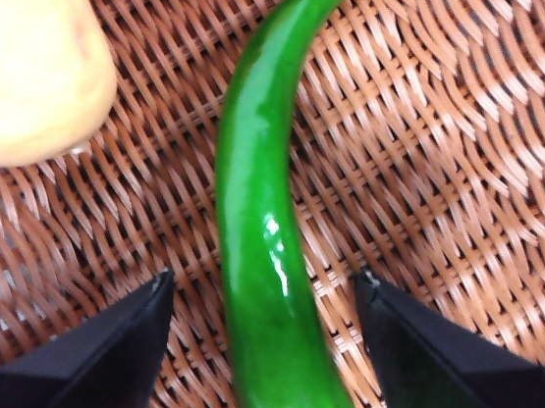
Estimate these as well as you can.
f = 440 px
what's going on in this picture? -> a shiny green pepper lies on a brown woven surface between two dark gripper fingers, with a pale yellow rounded object at the upper left.
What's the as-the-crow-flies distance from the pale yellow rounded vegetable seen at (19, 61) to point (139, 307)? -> Around 6.5cm
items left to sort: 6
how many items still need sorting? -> 6 items
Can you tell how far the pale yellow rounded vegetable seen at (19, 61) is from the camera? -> Around 10.5cm
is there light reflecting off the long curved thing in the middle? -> yes, there are bright highlights
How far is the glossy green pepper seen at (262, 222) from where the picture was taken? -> Around 12.5cm
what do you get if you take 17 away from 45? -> it's 28
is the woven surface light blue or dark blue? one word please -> brown
